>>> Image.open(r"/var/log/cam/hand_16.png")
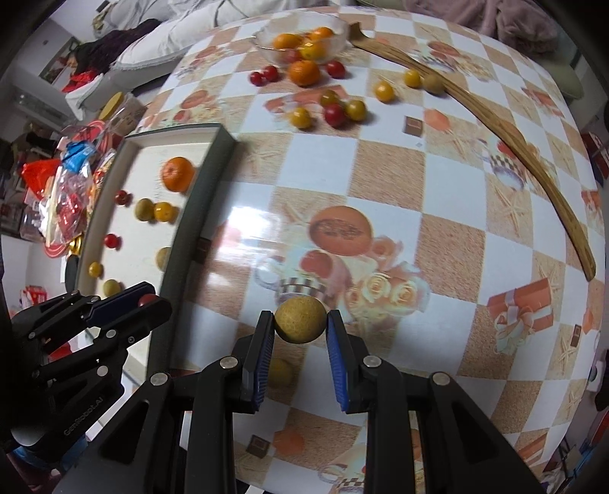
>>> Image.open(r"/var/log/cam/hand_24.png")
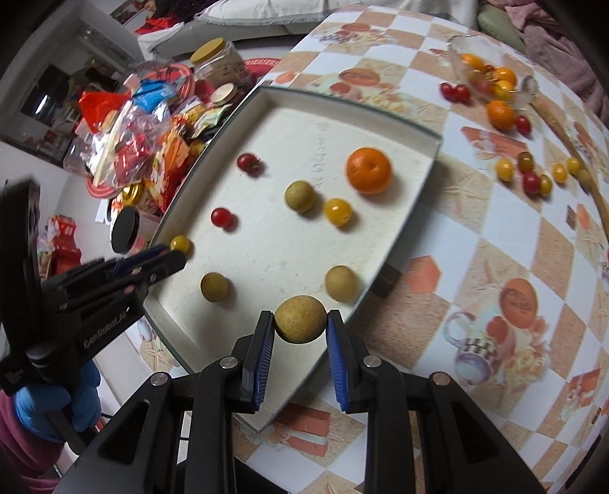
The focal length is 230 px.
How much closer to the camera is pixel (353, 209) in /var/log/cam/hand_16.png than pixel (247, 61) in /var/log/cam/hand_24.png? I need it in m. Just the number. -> 0.396
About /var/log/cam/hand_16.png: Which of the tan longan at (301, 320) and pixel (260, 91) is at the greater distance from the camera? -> pixel (260, 91)
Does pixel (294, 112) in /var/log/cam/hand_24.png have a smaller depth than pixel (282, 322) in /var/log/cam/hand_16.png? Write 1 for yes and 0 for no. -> 0
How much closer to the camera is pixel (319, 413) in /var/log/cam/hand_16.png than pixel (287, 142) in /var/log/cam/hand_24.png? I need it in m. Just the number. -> 0.055
